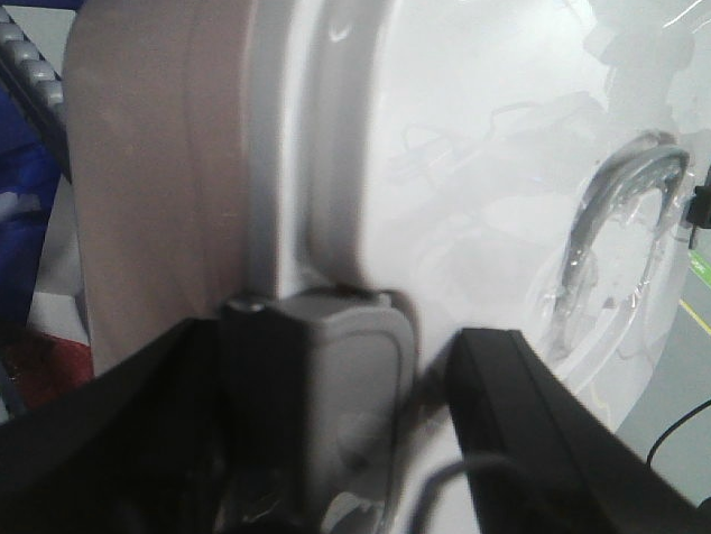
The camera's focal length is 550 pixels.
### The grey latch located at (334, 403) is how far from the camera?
about 9.1cm

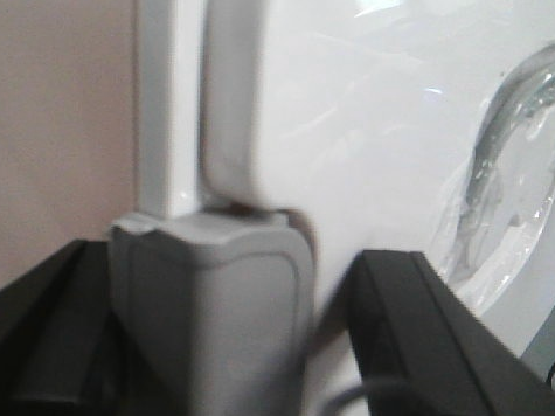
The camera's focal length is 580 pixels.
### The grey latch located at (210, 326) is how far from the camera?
about 8.6cm

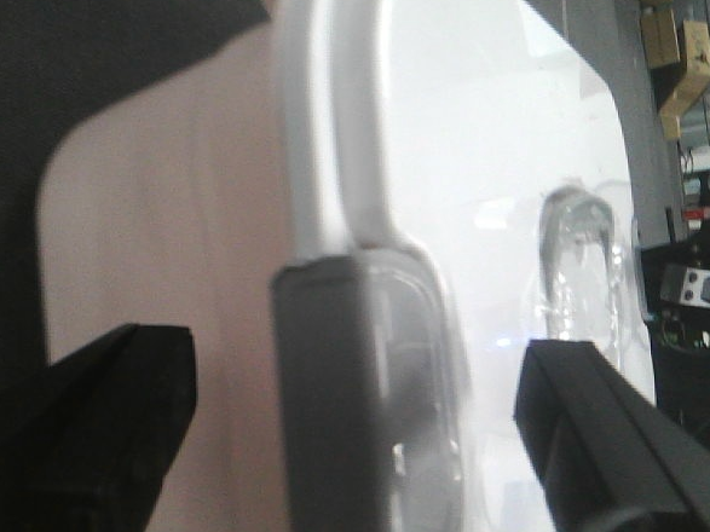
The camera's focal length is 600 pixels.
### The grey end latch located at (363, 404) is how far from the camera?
about 10.3cm

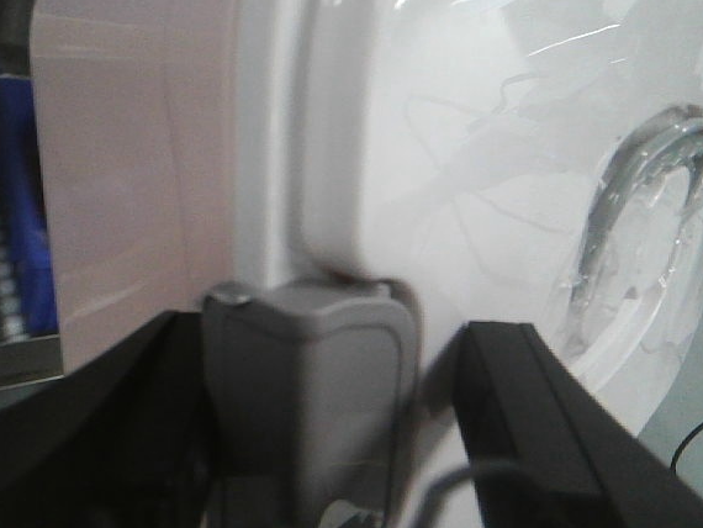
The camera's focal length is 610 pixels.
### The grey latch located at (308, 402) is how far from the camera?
about 8.8cm

